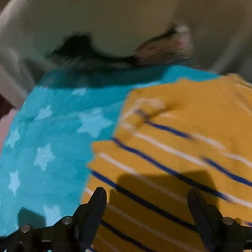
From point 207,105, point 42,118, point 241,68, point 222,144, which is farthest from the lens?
point 42,118

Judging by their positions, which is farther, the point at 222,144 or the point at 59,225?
the point at 222,144

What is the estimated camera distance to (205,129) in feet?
0.54

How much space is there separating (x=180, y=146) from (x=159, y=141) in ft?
0.08

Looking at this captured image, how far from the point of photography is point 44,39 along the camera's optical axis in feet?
0.61

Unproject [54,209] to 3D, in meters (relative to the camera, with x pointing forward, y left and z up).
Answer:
(0.193, 0.115, -0.121)

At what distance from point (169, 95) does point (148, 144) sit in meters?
0.08

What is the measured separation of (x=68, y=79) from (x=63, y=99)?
0.06m

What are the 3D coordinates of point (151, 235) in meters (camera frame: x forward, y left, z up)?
(0.118, -0.022, -0.103)

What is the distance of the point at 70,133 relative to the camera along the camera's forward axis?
0.25 meters

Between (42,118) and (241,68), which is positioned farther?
(42,118)

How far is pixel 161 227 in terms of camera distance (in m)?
0.12

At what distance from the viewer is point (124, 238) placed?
124 millimetres

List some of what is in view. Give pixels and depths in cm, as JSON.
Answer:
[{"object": "blanket", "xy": [32, 152], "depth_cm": 26.5}, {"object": "sweater", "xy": [212, 152], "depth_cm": 14.6}]

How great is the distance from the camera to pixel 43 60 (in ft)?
0.88

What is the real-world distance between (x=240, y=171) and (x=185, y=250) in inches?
3.97

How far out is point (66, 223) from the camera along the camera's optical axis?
0.07 meters

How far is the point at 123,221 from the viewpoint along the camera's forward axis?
0.13 meters
